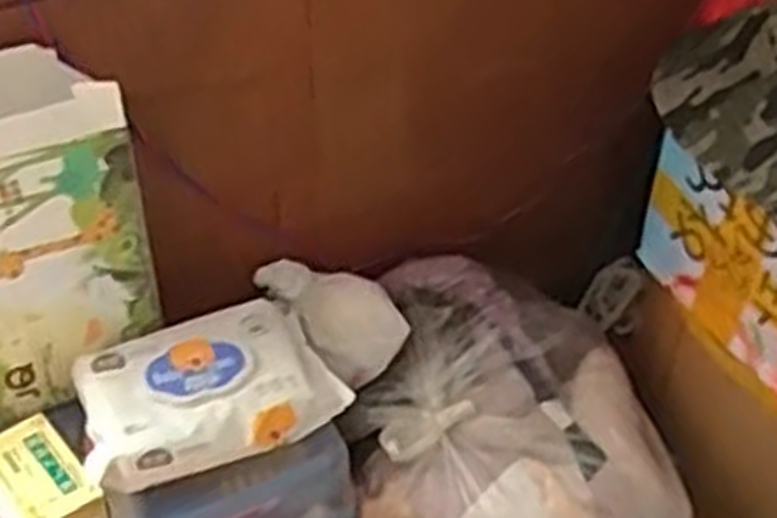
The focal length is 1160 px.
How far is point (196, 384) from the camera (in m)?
0.956
